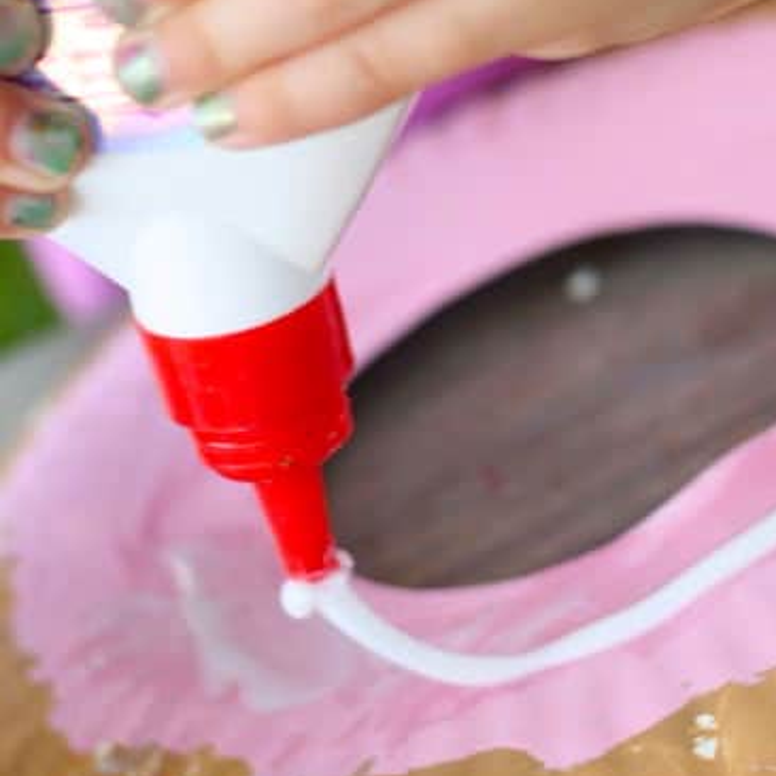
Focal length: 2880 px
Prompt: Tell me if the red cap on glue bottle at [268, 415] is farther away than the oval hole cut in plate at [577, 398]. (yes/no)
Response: no

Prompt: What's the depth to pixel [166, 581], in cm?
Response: 46.5

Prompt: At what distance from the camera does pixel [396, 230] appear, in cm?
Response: 54.0

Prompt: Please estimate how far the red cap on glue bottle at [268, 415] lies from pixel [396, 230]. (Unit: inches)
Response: 6.6

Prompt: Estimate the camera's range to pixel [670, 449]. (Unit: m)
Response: 0.464

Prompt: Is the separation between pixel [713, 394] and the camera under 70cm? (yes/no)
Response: yes

